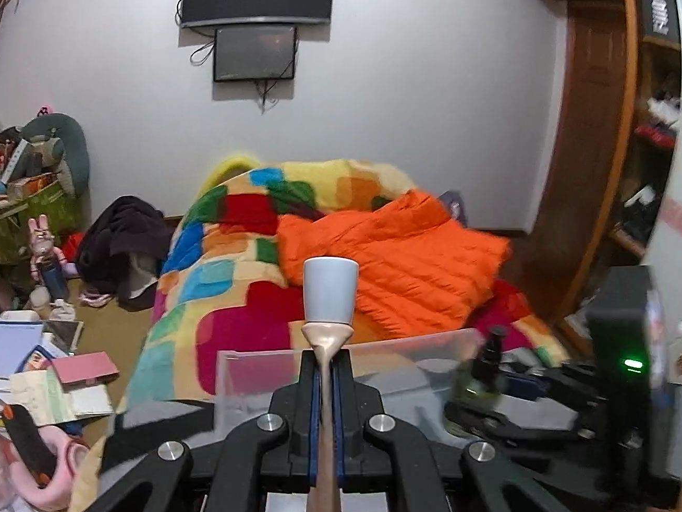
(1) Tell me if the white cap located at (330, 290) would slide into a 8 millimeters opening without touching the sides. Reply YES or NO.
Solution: NO
